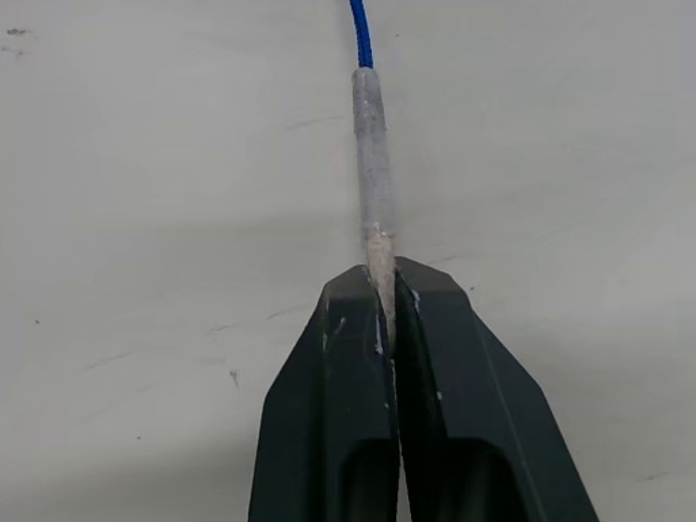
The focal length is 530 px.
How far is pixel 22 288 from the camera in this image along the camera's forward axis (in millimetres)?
104

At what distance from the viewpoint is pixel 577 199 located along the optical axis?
0.365ft

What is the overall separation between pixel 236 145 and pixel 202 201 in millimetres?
14

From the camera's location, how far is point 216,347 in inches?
4.01

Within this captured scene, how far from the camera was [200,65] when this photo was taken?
0.392 ft

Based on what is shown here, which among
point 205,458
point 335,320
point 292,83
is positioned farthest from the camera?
point 292,83

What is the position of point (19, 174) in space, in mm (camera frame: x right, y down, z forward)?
(-71, -19, 111)

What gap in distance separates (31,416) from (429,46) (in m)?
0.113

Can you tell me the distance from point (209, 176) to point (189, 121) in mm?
15

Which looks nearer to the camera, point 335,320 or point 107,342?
point 335,320

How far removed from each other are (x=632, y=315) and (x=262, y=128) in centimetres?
8.4

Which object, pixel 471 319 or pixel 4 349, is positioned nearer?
pixel 471 319

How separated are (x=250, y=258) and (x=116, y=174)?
0.117ft

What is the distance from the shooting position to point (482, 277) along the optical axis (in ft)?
0.346

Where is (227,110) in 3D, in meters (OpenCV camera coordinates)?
(-0.027, -0.033, 0.116)

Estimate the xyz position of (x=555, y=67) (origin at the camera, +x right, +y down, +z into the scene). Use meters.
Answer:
(0.048, -0.045, 0.122)

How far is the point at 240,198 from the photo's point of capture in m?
0.110

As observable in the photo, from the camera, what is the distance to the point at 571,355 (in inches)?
3.99

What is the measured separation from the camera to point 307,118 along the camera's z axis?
0.115 metres

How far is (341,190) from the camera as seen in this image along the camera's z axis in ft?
0.363

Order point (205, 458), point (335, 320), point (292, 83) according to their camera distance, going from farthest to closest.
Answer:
point (292, 83) → point (205, 458) → point (335, 320)

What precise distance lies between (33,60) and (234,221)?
0.213ft

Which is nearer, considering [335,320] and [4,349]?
[335,320]
